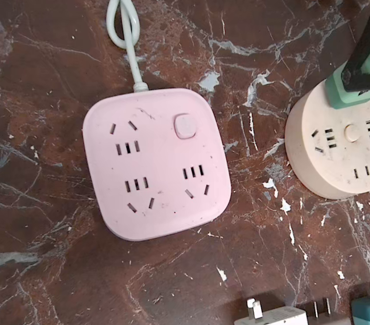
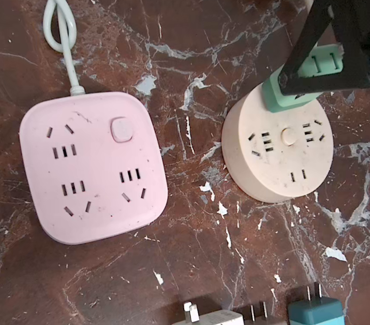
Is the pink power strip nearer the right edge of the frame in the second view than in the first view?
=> No
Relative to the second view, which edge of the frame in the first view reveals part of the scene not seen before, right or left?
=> Left
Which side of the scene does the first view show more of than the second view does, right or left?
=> Left
